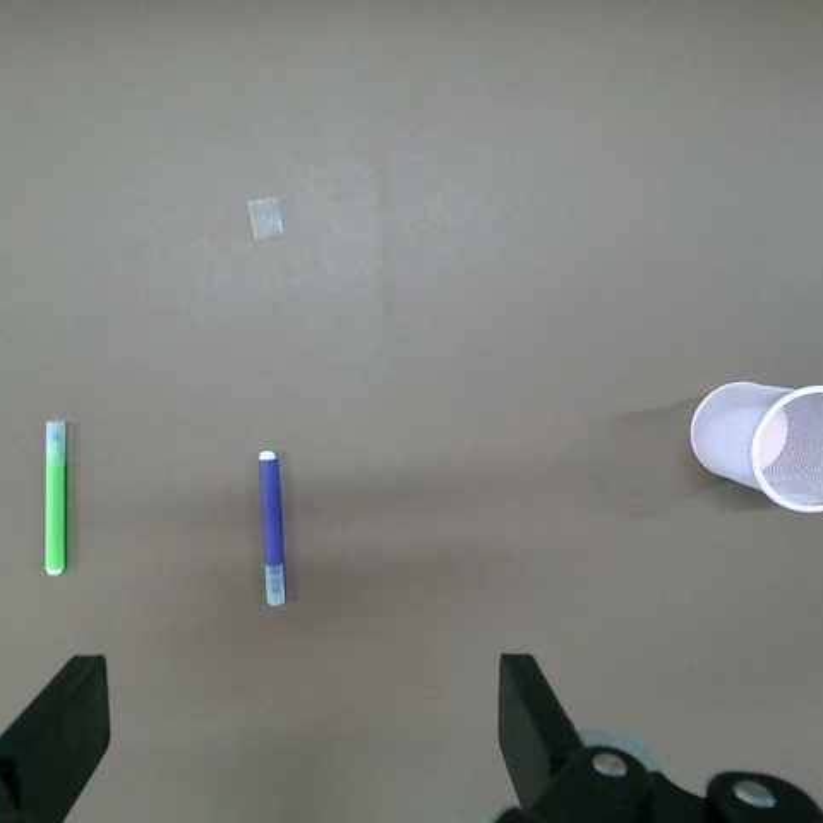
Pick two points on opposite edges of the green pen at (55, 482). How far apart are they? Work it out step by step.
Real size: about 13.4 cm
Edge pixels: (55, 420), (55, 575)
Apparent size = 575 - 420 = 155 px
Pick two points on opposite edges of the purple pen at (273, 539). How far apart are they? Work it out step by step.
Real size: about 13.4 cm
Edge pixels: (268, 451), (277, 603)
Apparent size = sqrt((277 - 268)^2 + (603 - 451)^2) = 152 px
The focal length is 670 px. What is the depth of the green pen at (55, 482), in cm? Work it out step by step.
Depth = focal length * real size / apparent size = 670 * 13.4 / 155 = 57.9 cm
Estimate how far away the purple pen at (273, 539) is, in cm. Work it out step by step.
Depth = focal length * real size / apparent size = 670 * 13.4 / 152 = 59.1 cm
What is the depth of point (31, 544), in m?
0.57
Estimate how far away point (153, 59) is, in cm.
52.7
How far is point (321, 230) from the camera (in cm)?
54.2
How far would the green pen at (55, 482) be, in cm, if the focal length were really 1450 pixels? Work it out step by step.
Depth = focal length * real size / apparent size = 1450 * 13.4 / 155 = 125.4 cm
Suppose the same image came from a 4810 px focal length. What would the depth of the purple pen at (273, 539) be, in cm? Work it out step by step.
Depth = focal length * real size / apparent size = 4810 * 13.4 / 152 = 424.0 cm
